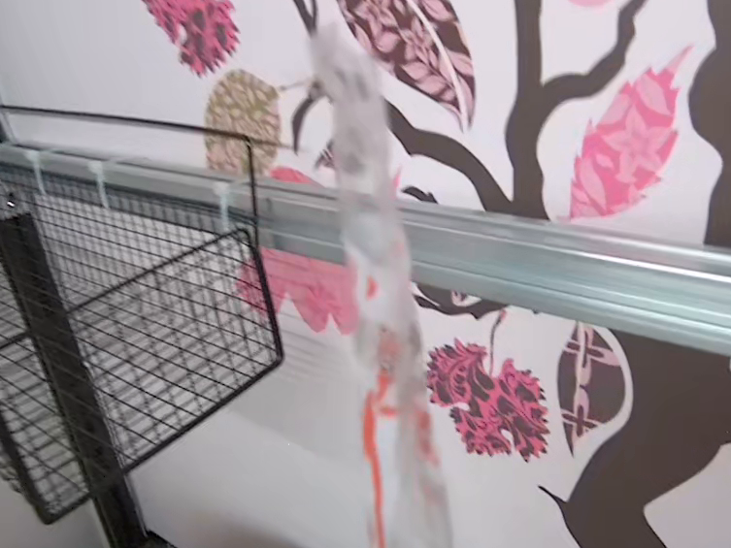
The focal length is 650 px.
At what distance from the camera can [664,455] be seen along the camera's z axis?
31.3 cm

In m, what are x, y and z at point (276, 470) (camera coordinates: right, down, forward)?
(-0.071, 0.154, 0.558)

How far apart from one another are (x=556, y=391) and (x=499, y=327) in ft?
0.148

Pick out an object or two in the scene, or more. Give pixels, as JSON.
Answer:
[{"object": "red-printed sleeve", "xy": [388, 357]}]

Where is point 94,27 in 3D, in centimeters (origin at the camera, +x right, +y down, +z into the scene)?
(-17.7, -15.4, 47.5)

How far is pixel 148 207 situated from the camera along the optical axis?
45.5 centimetres

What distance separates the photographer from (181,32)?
0.422m

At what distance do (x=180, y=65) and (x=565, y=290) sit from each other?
11.43 inches

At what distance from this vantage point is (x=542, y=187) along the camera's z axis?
0.297m

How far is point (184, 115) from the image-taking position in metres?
0.449

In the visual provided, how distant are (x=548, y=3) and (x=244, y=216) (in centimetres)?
20.1

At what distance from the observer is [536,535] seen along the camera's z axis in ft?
1.287

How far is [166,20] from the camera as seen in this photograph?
42.6 centimetres

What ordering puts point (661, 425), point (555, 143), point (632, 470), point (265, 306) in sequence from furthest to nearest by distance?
1. point (265, 306)
2. point (632, 470)
3. point (661, 425)
4. point (555, 143)

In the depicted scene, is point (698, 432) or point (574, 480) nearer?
point (698, 432)

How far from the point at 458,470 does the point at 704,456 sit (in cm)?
16.2

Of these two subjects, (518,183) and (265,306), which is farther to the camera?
(265,306)

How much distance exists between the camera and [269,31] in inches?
14.72
